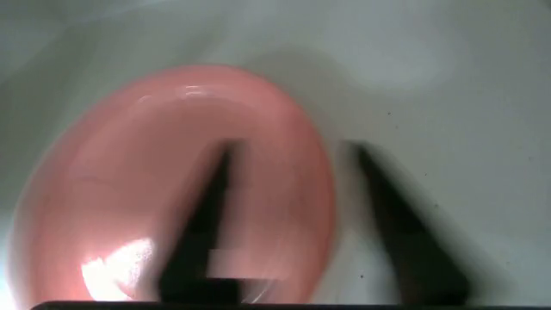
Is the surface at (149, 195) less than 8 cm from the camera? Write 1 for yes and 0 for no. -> 0
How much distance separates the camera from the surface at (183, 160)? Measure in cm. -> I'd say 17.4 cm.
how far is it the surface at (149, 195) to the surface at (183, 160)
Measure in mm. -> The distance is about 29 mm.
